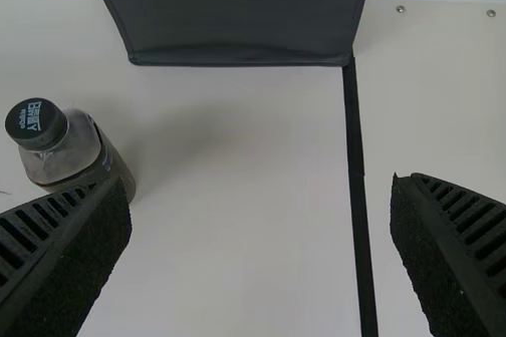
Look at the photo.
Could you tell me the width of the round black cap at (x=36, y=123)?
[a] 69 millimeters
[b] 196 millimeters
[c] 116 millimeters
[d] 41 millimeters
d
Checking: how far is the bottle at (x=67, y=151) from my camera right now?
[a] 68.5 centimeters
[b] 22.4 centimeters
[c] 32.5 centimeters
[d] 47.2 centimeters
c
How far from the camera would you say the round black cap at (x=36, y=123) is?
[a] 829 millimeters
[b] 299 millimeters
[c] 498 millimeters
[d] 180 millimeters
b
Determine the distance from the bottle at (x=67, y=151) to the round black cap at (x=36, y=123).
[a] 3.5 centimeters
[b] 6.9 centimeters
a
